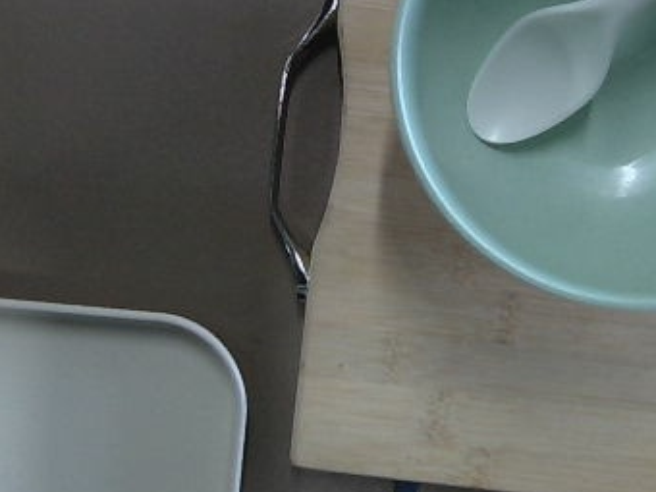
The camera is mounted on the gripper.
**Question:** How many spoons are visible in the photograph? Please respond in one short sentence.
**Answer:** There is one spoon visible.

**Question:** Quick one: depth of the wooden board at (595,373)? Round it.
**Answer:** 32 centimeters

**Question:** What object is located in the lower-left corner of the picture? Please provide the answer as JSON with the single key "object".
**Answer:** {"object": "light grey tray"}

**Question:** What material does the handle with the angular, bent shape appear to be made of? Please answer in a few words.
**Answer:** Shiny metal

